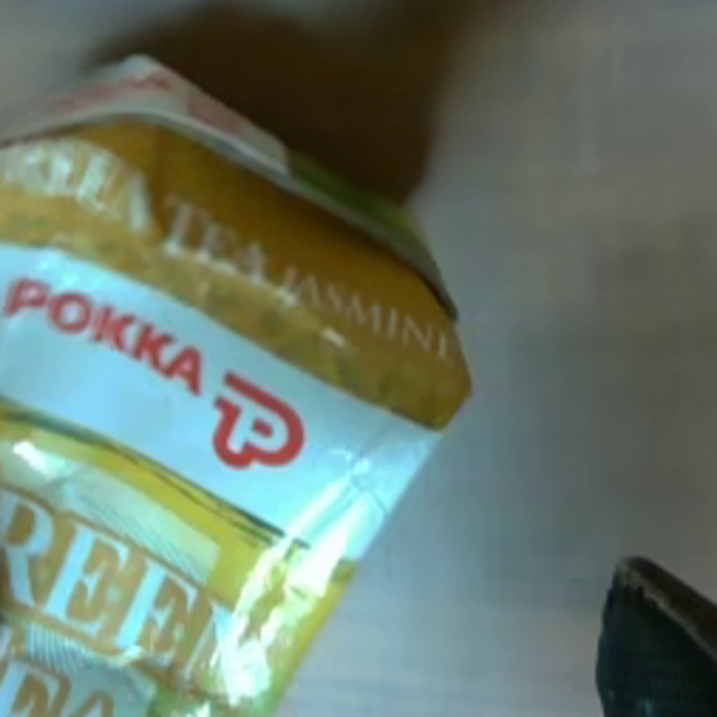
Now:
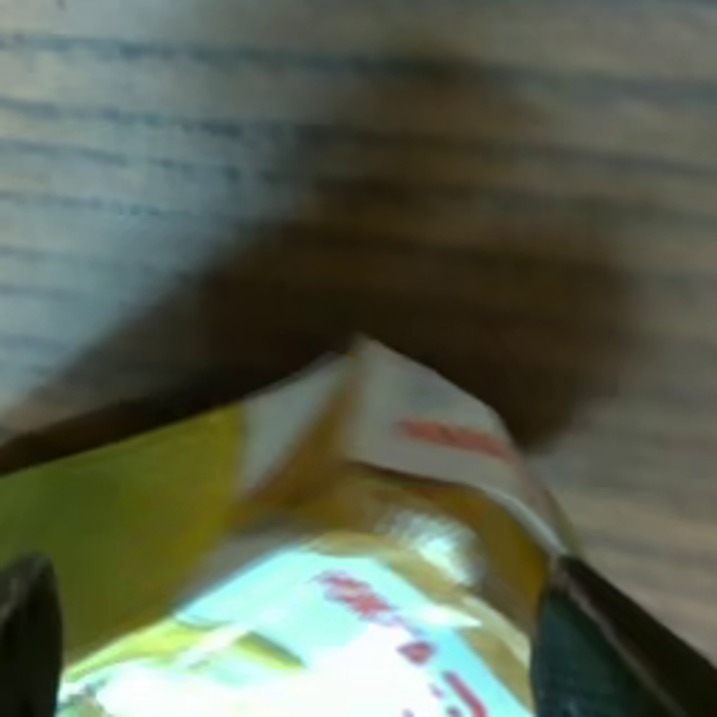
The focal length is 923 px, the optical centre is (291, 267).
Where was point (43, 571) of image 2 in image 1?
on the gripper
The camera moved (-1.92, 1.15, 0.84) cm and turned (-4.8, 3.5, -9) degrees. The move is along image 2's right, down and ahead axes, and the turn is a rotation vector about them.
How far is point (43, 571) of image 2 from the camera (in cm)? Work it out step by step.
In image 1: it moves with the camera, so can't triangulate
Depth ≈ 9.0 cm
